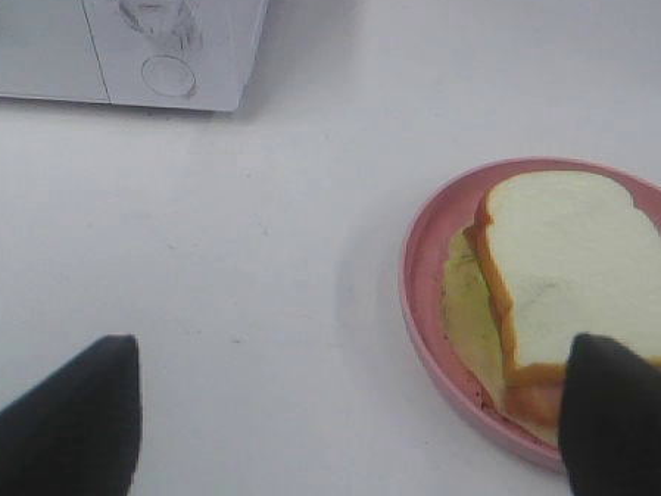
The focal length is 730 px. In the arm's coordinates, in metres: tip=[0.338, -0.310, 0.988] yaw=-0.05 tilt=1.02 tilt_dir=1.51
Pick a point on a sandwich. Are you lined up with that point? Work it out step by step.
Sandwich: at (558, 258)
Spot straight below the gripper: below the image
Gap right in the image ≈ 0.123 m
Gap up in the image ≈ 0.169 m
Image right, in the arm's axes = (cos(yaw), sin(yaw)) = (cos(-0.05), sin(-0.05)) = (0.999, -0.050)
Image up, in the arm's axes = (-sin(yaw), cos(yaw)) = (0.050, 0.999)
Move = gap right × image right + gap up × image up = 0.123 × (0.999, -0.050) + 0.169 × (0.050, 0.999) = (0.131, 0.163) m
Target = tip + move = (0.338, -0.310) + (0.131, 0.163) = (0.469, -0.147) m
Distance to move = √(0.131² + 0.163²) = 0.209 m
Lined up (within 0.02 m)? 0.209 ≥ 0.02, so no
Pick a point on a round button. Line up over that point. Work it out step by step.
Round button: at (167, 74)
Spot straight below the gripper: below the image
Gap right in the image ≈ -0.116 m
Gap up in the image ≈ 0.330 m
Image right, in the arm's axes = (cos(yaw), sin(yaw)) = (cos(-0.05), sin(-0.05)) = (0.999, -0.050)
Image up, in the arm's axes = (-sin(yaw), cos(yaw)) = (0.050, 0.999)
Move = gap right × image right + gap up × image up = -0.116 × (0.999, -0.050) + 0.330 × (0.050, 0.999) = (-0.099, 0.335) m
Target = tip + move = (0.338, -0.310) + (-0.099, 0.335) = (0.239, 0.025) m
Distance to move = √((-0.099)² + 0.335²) = 0.349 m
Lined up already (within 0.02 m)? 0.349 ≥ 0.02, so no
